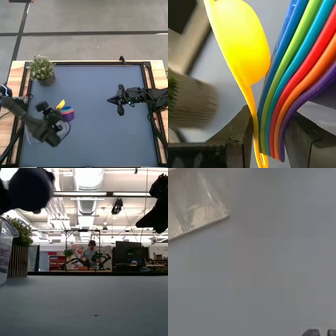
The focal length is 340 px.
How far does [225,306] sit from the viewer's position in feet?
1.011

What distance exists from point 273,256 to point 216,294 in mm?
70

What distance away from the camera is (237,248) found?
1.212 ft

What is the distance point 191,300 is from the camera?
0.323 meters

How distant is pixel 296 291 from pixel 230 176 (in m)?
0.252

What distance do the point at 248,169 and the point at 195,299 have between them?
251 millimetres

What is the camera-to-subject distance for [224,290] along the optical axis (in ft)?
1.065

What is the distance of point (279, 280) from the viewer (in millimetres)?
320

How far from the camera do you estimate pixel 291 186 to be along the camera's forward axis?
17.69 inches

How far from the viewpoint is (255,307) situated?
299 millimetres

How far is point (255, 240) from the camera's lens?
0.375 metres

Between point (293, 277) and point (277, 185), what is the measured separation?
177 millimetres

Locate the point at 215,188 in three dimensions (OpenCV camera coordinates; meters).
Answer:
(-0.047, -0.083, 0.484)

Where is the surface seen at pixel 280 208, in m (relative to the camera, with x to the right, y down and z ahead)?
(0.034, -0.051, 0.416)

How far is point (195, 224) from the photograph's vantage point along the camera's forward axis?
0.422m

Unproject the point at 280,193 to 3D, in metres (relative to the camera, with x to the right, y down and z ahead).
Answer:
(0.036, -0.072, 0.443)
